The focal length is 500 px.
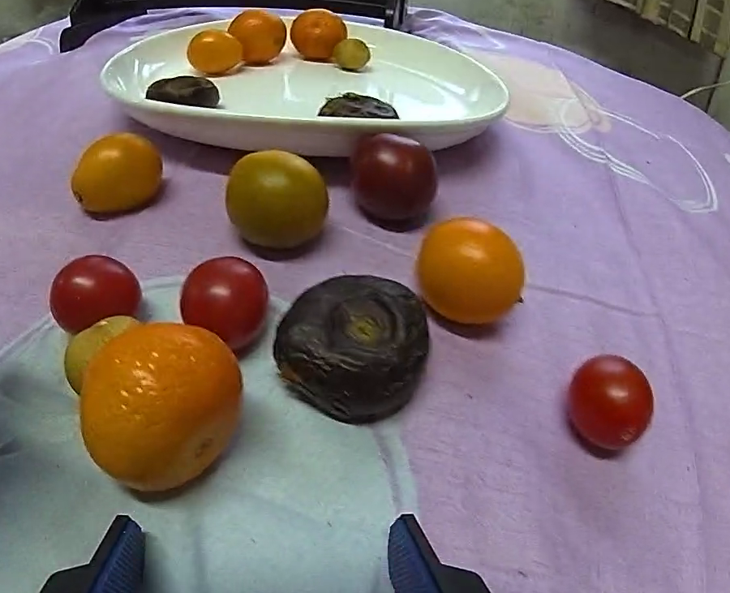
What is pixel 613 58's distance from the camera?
0.924 m

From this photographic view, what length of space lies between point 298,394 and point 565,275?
0.136m

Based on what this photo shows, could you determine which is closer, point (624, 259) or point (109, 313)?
point (109, 313)

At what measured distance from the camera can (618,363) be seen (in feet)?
0.480

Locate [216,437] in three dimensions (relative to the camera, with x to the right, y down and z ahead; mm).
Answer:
(-35, 33, 110)

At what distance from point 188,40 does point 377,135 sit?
233 millimetres

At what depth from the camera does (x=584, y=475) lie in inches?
5.54

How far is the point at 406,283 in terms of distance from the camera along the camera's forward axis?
0.191 metres

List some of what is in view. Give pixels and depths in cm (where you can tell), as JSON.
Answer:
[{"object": "big mandarin", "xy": [160, 406], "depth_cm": 9.8}, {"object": "dark wrinkled fruit", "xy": [350, 349], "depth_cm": 13.6}, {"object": "small yellow fruit", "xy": [95, 349]}]

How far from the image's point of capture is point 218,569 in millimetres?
104

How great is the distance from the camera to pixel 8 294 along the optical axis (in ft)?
0.527

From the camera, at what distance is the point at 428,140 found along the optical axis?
233mm

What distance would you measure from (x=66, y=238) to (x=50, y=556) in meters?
0.140

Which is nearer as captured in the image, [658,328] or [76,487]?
[76,487]

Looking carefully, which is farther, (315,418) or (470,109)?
(470,109)

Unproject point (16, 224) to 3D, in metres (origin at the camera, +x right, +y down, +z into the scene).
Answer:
(-0.159, -0.042, 0.192)

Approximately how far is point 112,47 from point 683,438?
1.684 ft

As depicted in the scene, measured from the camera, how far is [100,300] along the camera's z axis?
137 millimetres
